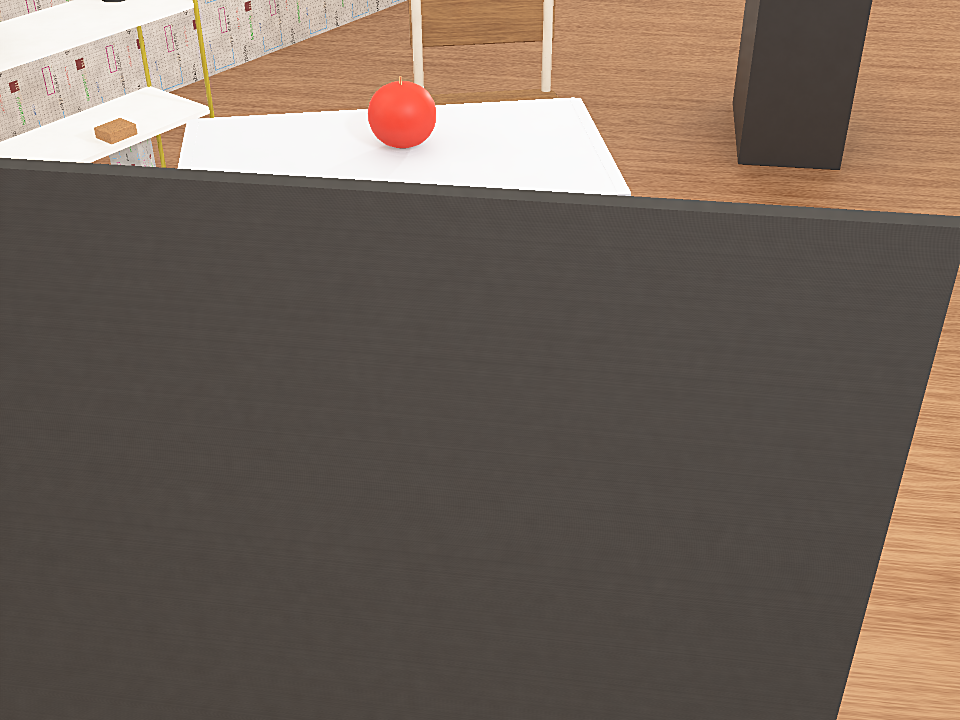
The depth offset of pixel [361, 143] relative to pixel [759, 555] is 0.3 meters.
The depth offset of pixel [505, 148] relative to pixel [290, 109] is -3.1 meters.
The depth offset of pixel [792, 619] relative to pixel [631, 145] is -3.0 meters.
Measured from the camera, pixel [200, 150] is 1.4 meters away.
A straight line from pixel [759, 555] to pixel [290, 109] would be 3.7 meters long.
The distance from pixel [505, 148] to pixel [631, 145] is 2.9 meters.
